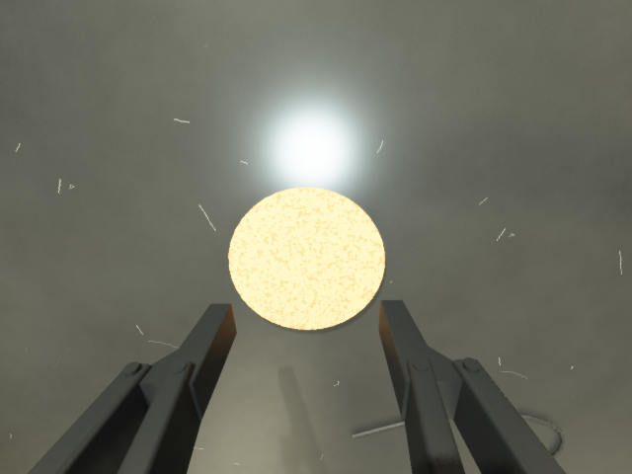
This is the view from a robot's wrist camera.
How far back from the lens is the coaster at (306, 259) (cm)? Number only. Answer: 16.1
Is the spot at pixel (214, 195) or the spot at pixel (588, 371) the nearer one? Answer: spot at pixel (214, 195)
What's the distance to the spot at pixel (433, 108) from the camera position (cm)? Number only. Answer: 13.7
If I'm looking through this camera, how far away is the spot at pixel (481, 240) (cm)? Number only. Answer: 16.2
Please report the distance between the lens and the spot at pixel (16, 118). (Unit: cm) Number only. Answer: 13.7
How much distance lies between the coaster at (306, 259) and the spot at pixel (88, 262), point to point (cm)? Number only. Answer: 13.0
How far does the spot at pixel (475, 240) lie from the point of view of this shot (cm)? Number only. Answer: 16.2
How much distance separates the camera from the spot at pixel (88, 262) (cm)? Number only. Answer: 16.5
